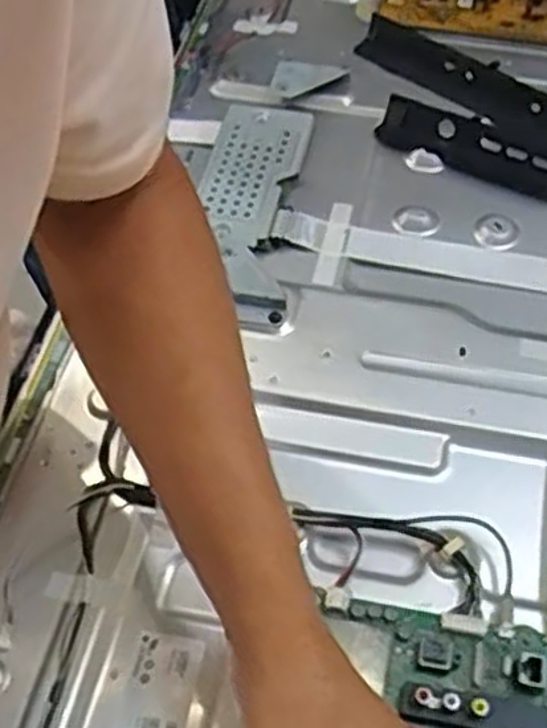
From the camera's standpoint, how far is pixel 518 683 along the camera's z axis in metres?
0.445

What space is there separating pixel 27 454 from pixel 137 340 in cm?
18.5

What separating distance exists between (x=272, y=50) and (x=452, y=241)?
241 mm

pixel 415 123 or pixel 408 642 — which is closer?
pixel 408 642

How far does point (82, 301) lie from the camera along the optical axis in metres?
0.399

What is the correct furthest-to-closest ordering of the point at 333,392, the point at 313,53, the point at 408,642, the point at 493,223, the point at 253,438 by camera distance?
the point at 313,53 → the point at 493,223 → the point at 333,392 → the point at 408,642 → the point at 253,438

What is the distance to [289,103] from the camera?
2.263 feet

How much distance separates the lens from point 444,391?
54.3cm

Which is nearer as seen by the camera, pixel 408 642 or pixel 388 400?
pixel 408 642

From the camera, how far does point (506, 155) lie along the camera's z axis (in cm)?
65.8

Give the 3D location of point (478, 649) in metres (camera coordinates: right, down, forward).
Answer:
(0.106, 0.148, 0.450)

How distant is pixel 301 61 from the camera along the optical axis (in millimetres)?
708

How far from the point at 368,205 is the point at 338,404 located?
171 millimetres

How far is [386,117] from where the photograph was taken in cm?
68.6

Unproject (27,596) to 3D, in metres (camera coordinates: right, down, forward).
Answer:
(-0.132, 0.125, 0.485)

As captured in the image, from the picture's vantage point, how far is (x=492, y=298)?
23.35 inches

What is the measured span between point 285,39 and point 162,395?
462mm

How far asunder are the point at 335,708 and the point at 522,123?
486 mm

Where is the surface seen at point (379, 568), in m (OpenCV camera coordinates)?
(0.060, 0.116, 0.498)

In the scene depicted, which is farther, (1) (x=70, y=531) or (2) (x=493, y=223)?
(2) (x=493, y=223)

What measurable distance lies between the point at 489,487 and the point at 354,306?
0.148 metres

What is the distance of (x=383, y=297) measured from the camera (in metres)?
0.591

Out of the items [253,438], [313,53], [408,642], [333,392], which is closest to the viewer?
[253,438]
